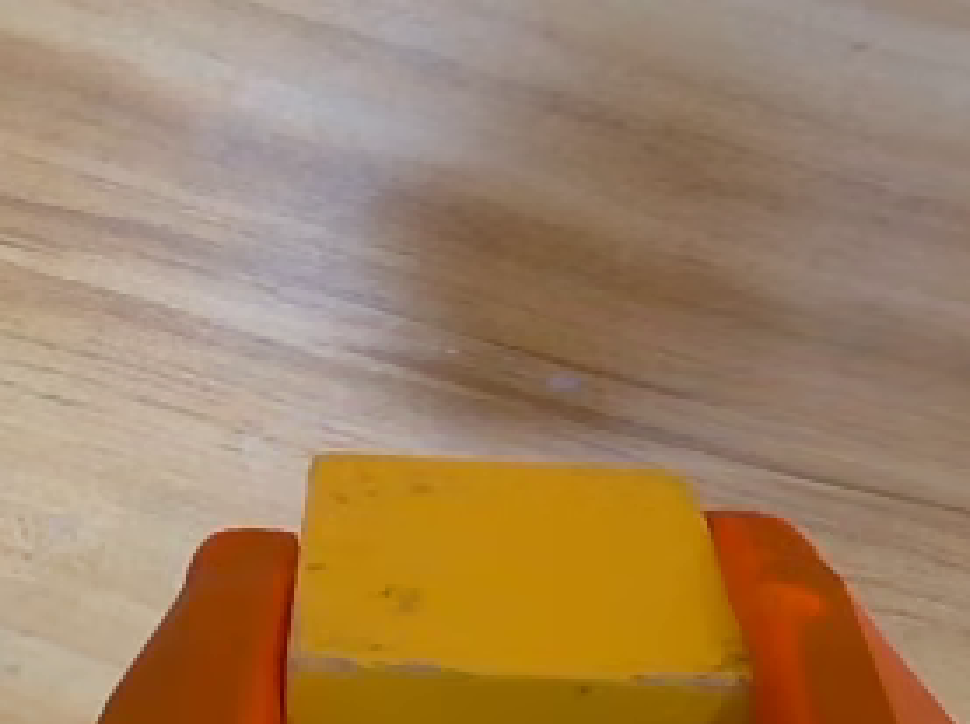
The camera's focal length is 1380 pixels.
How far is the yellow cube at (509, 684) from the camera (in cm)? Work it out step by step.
Real size ≈ 4.0 cm
Edges: (288, 674), (746, 696)
Apparent size = √((746 - 288)² + (696 - 674)²) = 459 px
Distance = focal length · real size / apparent size = 1380 · 4.0 / 459 = 12.0 cm
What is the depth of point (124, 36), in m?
0.188
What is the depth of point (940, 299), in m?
0.192
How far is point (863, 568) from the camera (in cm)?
21.0
